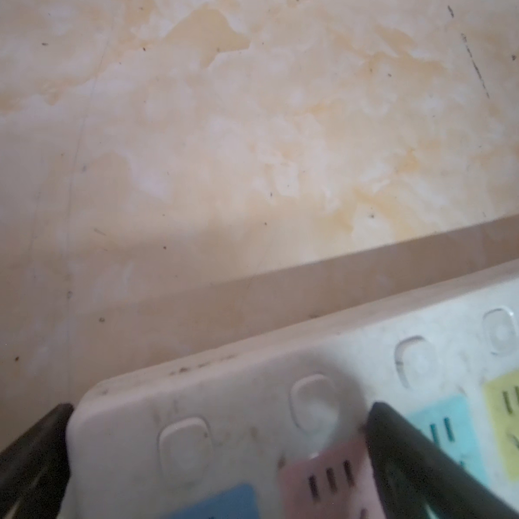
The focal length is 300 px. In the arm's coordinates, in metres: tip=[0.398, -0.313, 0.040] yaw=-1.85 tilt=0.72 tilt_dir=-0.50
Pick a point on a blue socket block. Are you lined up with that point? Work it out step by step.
Blue socket block: pixel (234, 503)
Spot straight below the gripper: (219, 424)
Offset right in the picture ~ 0.003 m
Offset up in the picture ~ -0.018 m
Picture right, in the arm's axes = (cos(yaw), sin(yaw)) = (cos(-1.85), sin(-1.85)) = (-0.276, -0.961)
Picture up, in the arm's axes = (-sin(yaw), cos(yaw)) = (0.961, -0.276)
Move = offset right * picture right + offset up * picture up = 0.003 * (-0.276, -0.961) + (-0.018) * (0.961, -0.276) = (-0.018, 0.002) m
Goal = tip + move = (0.398, -0.313) + (-0.018, 0.002) = (0.380, -0.311) m
Distance to move = sqrt((-0.018)**2 + 0.002**2) = 0.018 m
Lined up (within 0.02 m)? 0.018 < 0.02, so yes
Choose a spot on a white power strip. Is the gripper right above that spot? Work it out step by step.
White power strip: pixel (496, 354)
Spot straight below the gripper: (219, 424)
Offset right in the picture ~ 0.107 m
Offset up in the picture ~ 0.018 m
Picture right, in the arm's axes = (cos(yaw), sin(yaw)) = (cos(-1.85), sin(-1.85)) = (-0.276, -0.961)
Picture up, in the arm's axes = (-sin(yaw), cos(yaw)) = (0.961, -0.276)
Move = offset right * picture right + offset up * picture up = 0.107 * (-0.276, -0.961) + 0.018 * (0.961, -0.276) = (-0.012, -0.108) m
Goal = tip + move = (0.398, -0.313) + (-0.012, -0.108) = (0.386, -0.421) m
Distance to move = sqrt((-0.012)**2 + (-0.108)**2) = 0.109 m
Lined up (within 0.02 m)? 0.109 >= 0.02, so no
